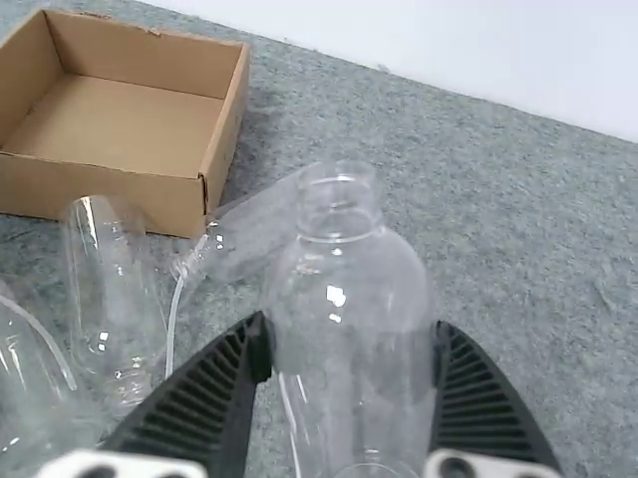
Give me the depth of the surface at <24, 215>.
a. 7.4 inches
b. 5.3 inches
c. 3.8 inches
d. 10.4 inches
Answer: d
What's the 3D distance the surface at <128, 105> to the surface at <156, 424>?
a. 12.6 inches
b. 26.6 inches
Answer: a
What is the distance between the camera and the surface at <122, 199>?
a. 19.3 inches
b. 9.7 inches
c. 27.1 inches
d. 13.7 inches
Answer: b
